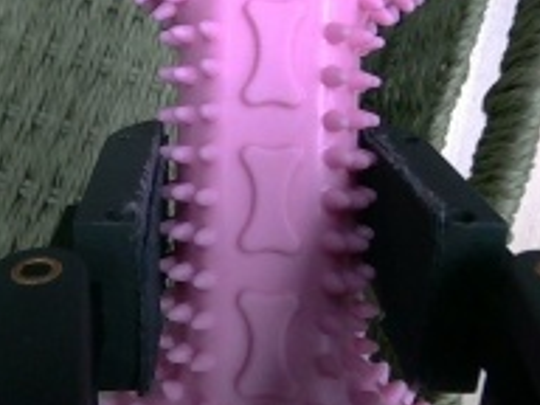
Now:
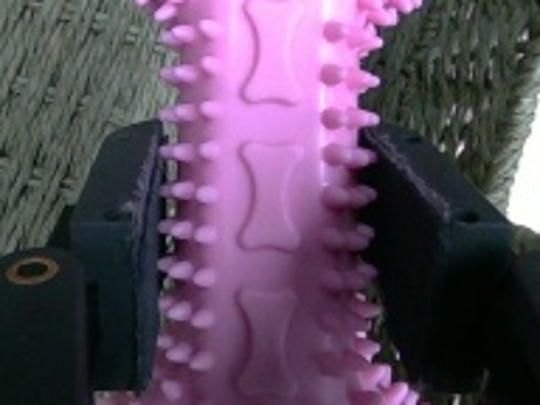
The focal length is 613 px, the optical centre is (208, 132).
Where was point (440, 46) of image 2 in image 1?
[394, 75]
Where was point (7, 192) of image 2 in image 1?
[30, 209]
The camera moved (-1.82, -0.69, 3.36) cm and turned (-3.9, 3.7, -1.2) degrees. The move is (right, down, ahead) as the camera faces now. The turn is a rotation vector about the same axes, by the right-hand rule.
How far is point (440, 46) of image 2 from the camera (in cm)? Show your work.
Same point in image 1: (394, 75)
Lens distortion: small
With the camera's turn undone = (394, 75) rotated by (3.9, -3.7, 1.2) degrees = (354, 37)
Parallax in x = 354 - 440 = -86 px
Pixels from centre = 354 - 208 = 146 px
Depth = (focal length * move right - pixels from centre * move ahead) / parallax = (613 * (-1.82) - 146 * 3.36) / (-86) = (-1115.66 - 490.56) / (-86) = -1606.22 / (-86) = 18.7 cm
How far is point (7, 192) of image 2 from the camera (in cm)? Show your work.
Same point in image 1: (30, 209)
Lens distortion: small
With the camera's turn undone = (30, 209) rotated by (3.9, -3.7, 1.2) degrees = (-14, 164)
Parallax in y = 164 - 192 = -28 px
Pixels from centre = 164 - 132 = 32 px
Depth = (focal length * move down - pixels from centre * move ahead) / parallax = (613 * (-0.69) - 32 * 3.36) / (-28) = (-422.97 - 107.52) / (-28) = -530.49 / (-28) = 18.9 cm
